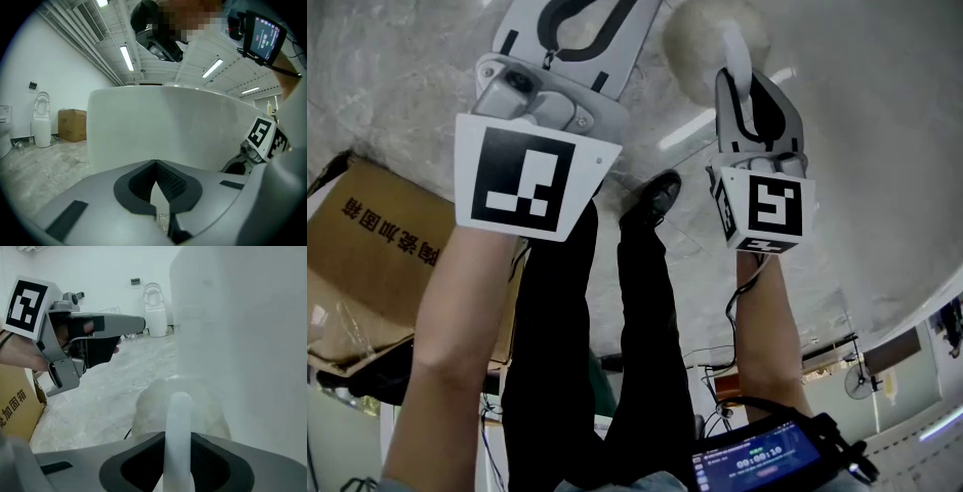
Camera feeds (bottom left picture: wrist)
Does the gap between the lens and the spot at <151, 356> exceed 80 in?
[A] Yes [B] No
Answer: [B]
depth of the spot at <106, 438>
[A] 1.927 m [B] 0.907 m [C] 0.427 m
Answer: [C]
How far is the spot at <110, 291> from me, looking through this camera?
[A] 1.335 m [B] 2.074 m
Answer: [B]
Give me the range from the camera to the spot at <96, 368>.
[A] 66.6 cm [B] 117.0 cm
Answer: [B]
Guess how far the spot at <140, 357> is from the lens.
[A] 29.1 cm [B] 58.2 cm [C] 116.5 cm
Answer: [C]
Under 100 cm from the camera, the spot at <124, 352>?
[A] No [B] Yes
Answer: [A]
